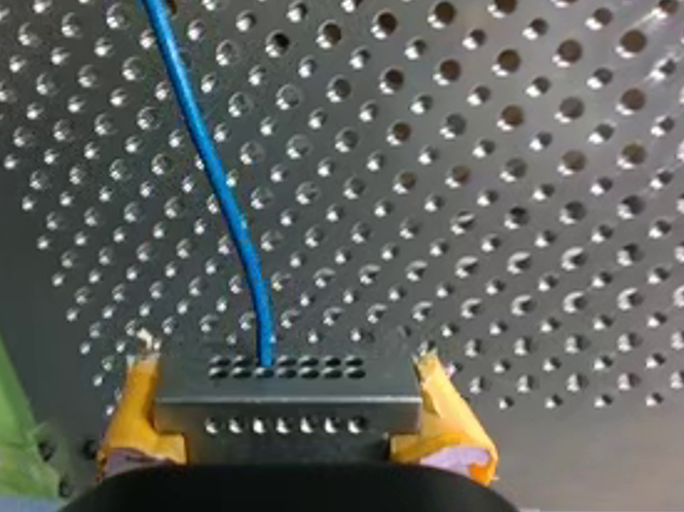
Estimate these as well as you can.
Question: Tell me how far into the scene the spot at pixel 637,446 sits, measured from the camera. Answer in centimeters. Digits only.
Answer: 34.6

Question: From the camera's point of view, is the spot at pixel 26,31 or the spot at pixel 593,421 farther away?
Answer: spot at pixel 593,421

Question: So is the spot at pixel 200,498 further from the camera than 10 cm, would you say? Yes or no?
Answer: no

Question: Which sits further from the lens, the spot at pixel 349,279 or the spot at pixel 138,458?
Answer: spot at pixel 349,279

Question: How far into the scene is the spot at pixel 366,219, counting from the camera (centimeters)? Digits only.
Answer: 31.2

